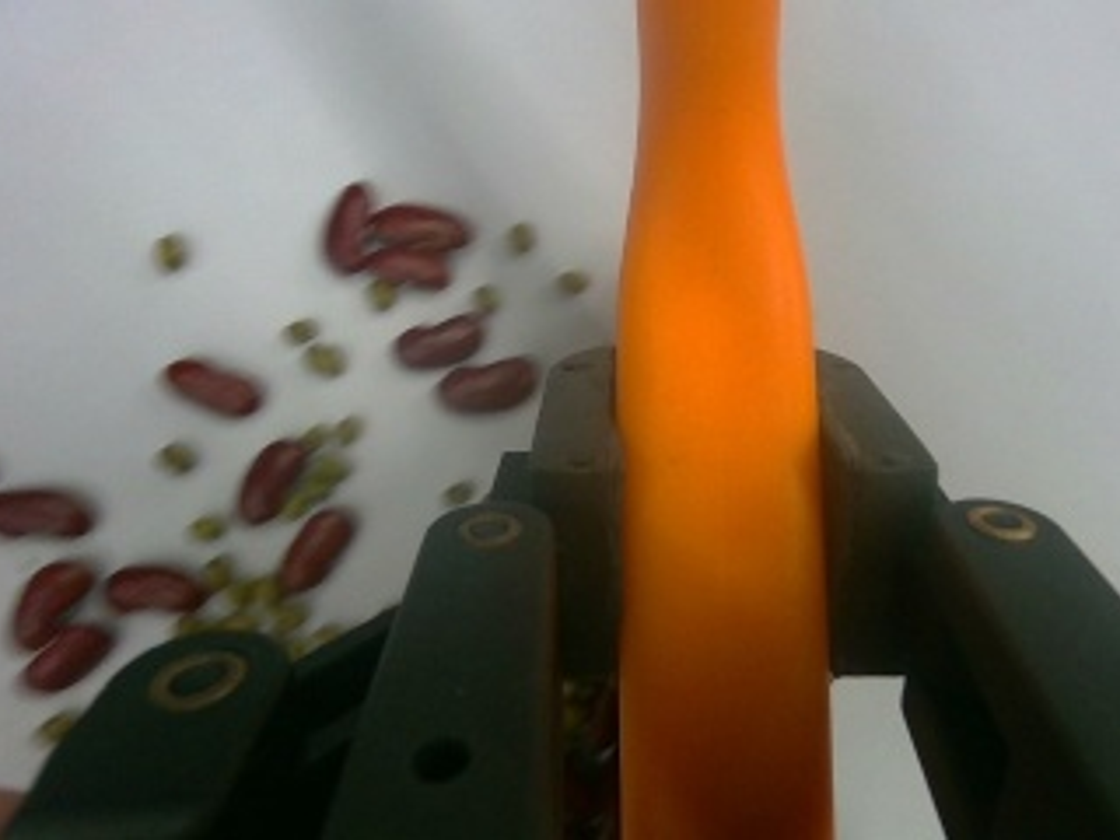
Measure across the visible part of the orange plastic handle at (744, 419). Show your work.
True span: about 2.1 cm
Edges: (616, 423), (816, 417)
Span in the image = sqrt((816 - 616)^2 + (423 - 417)^2) = 200 px
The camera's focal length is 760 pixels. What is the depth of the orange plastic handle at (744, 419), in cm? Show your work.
Depth = focal length * true span / span in the image = 760 * 2.1 / 200 = 8.0 cm
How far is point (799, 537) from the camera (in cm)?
7.8
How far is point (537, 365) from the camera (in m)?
0.142
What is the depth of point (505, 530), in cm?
7.4
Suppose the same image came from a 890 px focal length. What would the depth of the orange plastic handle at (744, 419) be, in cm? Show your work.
Depth = focal length * true span / span in the image = 890 * 2.1 / 200 = 9.3 cm
